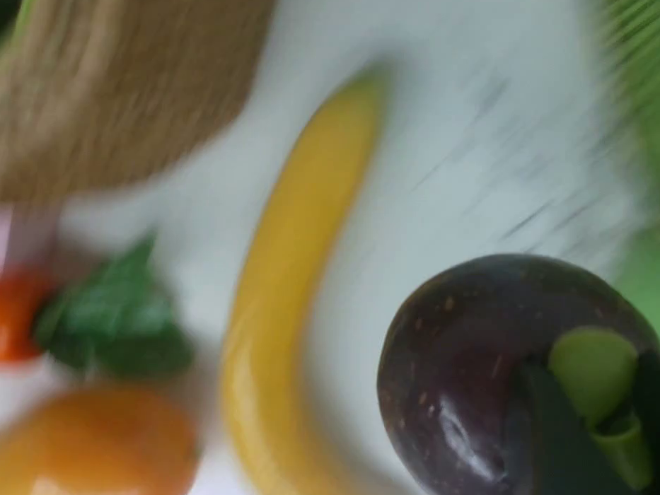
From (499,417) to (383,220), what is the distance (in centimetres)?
16.2

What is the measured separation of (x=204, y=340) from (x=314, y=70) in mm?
130

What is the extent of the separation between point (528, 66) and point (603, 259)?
0.081m

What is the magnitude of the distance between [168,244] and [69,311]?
51mm

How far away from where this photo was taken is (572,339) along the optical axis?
0.108m

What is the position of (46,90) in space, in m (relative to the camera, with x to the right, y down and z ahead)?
(-0.070, -0.039, 0.162)

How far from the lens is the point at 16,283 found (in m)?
0.282

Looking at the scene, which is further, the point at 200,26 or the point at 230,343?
the point at 230,343

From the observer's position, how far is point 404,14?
0.253 m

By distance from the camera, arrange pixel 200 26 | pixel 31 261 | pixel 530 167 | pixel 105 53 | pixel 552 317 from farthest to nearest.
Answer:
pixel 31 261, pixel 530 167, pixel 200 26, pixel 105 53, pixel 552 317

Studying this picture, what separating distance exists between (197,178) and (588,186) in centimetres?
16.2

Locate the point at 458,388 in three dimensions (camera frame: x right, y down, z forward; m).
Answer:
(0.023, 0.026, 0.117)

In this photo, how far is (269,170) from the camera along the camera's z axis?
0.275m

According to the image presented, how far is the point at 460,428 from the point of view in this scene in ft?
0.380

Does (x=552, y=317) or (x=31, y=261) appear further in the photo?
(x=31, y=261)

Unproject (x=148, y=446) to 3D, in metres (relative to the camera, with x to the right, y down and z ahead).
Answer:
(-0.073, 0.081, 0.261)

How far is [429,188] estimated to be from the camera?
26.3 cm

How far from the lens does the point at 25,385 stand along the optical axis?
1.047ft

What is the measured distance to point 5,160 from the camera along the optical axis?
0.590 ft

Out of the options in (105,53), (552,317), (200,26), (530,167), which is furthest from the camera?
(530,167)

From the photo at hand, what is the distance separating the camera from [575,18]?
24.0cm

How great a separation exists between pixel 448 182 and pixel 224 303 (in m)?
0.113

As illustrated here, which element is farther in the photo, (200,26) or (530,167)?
(530,167)
